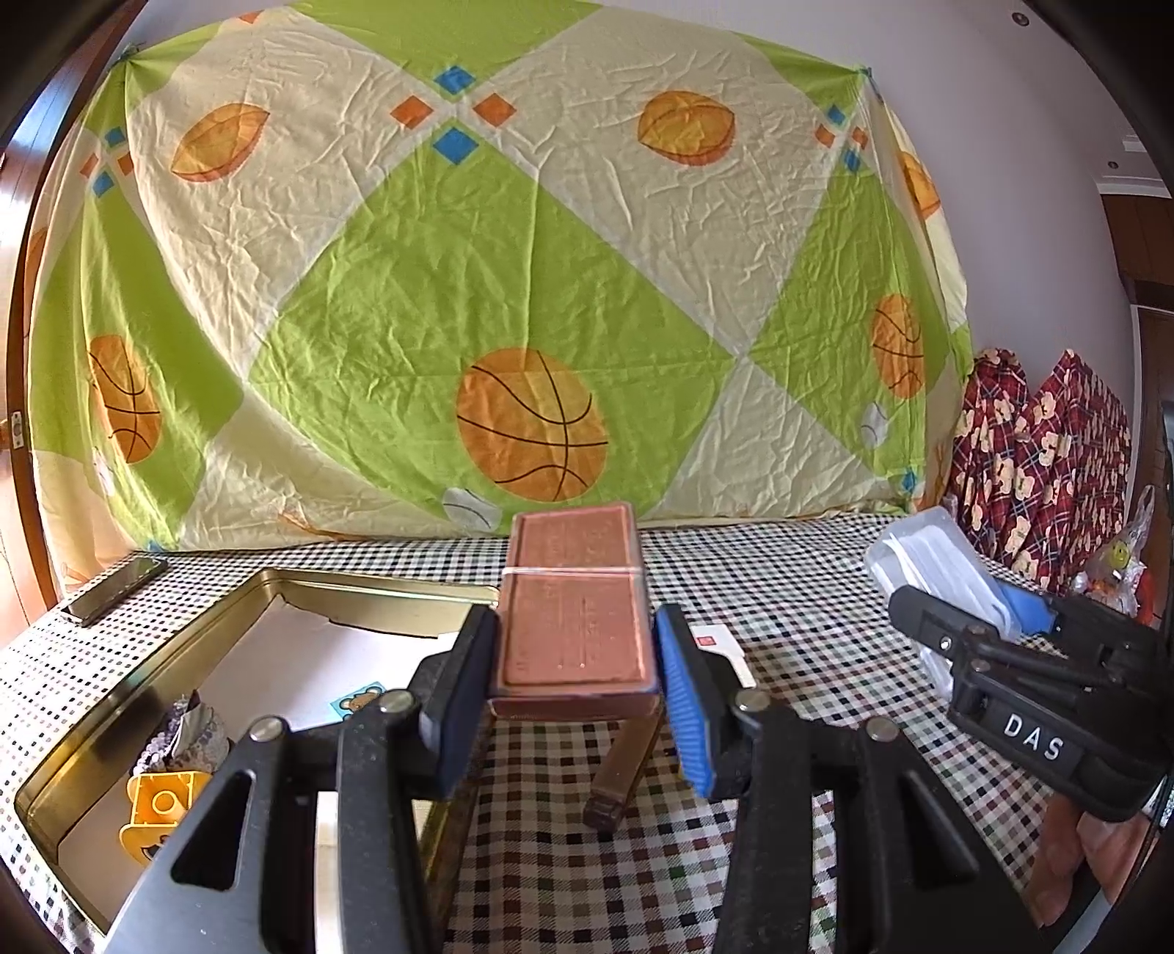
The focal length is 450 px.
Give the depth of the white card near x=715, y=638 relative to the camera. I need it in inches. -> 10.6 in
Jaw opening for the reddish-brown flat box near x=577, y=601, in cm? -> 4.0 cm
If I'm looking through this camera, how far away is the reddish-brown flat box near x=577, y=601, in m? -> 0.120 m
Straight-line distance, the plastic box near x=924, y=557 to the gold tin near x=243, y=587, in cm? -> 40.7 cm
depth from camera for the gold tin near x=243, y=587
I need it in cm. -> 25.7 cm
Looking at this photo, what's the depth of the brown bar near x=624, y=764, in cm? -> 17.3 cm
